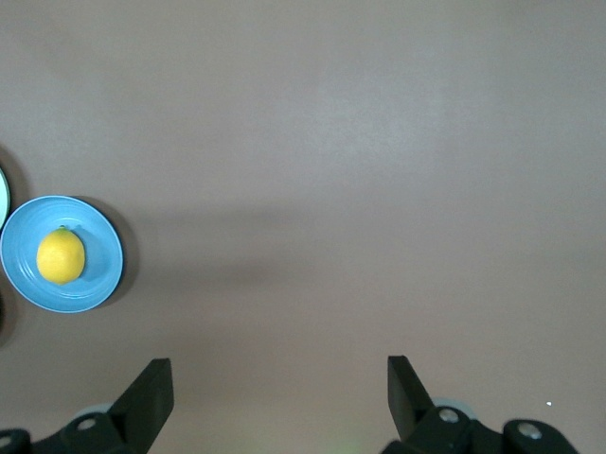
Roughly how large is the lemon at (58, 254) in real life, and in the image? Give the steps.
True size ≈ 7.6 cm
Edges: (43, 239), (79, 275)
Apparent size = √((79 − 43)² + (275 − 239)²) = 51 px
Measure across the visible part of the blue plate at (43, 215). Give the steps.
True size ≈ 19.6 cm
Edges: (61, 196), (61, 311)
Apparent size = 311 − 196 = 115 px
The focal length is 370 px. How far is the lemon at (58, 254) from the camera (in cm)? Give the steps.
Depth = focal length × true size ÷ apparent size = 370 × 7.6 ÷ 51 = 55.1 cm
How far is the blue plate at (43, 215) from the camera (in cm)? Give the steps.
Depth = focal length × true size ÷ apparent size = 370 × 19.6 ÷ 115 = 63.1 cm
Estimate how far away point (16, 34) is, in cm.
55.8
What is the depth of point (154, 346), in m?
0.649
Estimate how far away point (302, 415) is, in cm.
67.2
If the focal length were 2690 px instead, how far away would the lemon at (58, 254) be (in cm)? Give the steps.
Depth = focal length × true size ÷ apparent size = 2690 × 7.6 ÷ 51 = 400.9 cm
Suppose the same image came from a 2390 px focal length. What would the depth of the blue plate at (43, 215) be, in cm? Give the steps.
Depth = focal length × true size ÷ apparent size = 2390 × 19.6 ÷ 115 = 407.3 cm
